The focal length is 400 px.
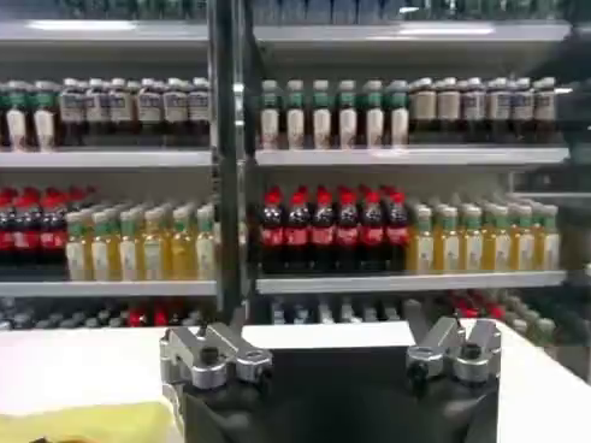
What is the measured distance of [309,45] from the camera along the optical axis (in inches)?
45.10

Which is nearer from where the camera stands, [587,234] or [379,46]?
[587,234]

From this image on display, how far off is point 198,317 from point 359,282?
52.1cm

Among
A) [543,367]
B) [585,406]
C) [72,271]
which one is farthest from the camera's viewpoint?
[72,271]

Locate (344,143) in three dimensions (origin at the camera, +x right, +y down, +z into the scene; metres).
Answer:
(0.142, -0.221, 1.137)

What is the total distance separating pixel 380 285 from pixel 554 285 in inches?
20.00

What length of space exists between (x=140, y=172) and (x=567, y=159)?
4.449 feet

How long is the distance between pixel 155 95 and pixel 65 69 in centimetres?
51.1

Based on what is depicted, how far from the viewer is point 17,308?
1317 millimetres

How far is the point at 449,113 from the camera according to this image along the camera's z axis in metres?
1.117

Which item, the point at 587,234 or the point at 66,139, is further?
the point at 66,139

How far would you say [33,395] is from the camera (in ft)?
1.459

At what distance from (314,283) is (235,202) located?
1.022 ft

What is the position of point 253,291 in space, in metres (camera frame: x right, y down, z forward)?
(-0.114, 0.192, 1.096)

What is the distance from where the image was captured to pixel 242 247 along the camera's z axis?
1.031m

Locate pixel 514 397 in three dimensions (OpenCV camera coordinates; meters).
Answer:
(0.238, 0.191, 0.413)

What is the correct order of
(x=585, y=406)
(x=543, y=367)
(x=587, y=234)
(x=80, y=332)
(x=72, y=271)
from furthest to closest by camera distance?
1. (x=72, y=271)
2. (x=587, y=234)
3. (x=80, y=332)
4. (x=543, y=367)
5. (x=585, y=406)

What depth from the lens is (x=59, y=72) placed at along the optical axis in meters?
1.410

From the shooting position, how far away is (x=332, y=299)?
131.6 cm

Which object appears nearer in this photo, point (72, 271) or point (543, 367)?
point (543, 367)

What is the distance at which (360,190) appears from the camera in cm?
125.5

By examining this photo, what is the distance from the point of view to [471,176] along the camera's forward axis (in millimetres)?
1425

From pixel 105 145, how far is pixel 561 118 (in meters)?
1.308
